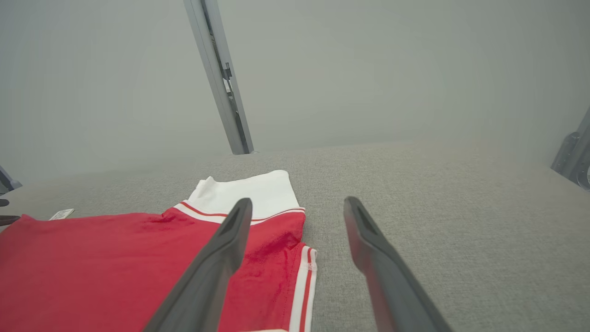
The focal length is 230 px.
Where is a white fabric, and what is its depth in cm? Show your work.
Pixel: (267, 188)
Edges: (188, 202), (293, 192)
Apparent span = √((293 - 188)² + (202 - 192)²) = 105 px
Actual span ≈ 12.5 cm
Depth = focal length × actual span / apparent span = 230 × 12.5 / 105 = 27.4 cm
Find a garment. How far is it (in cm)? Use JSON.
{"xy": [93, 269], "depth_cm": 21.0}
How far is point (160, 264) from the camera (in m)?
0.204
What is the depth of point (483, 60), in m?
0.527
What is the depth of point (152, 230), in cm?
24.2
